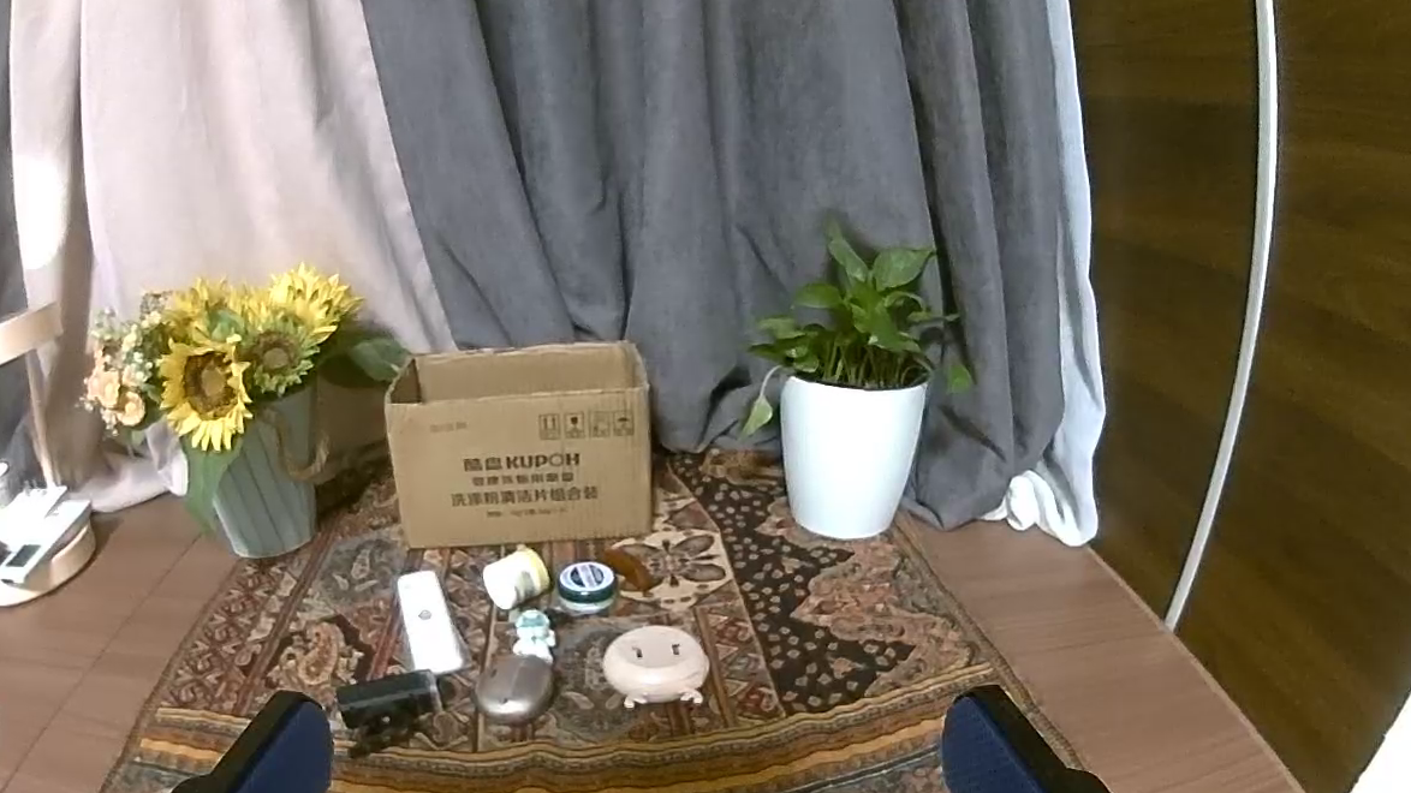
Input: Knock the white remote into the cream round gadget: which way does the cream round gadget go on camera, right or left?
Output: right
Input: Would 'it's to the left of the cream round gadget' be a correct hint for locating the sunflower vase in this photo?
Output: yes
Input: Which side of the white remote do I nudge, right or left, so it ends up closer to the middle of the image?
Output: left
Input: Someone told to hand over the right one of the sunflower vase and the potted plant, as seen in this photo, gives the sunflower vase. Was that wrong?
Output: yes
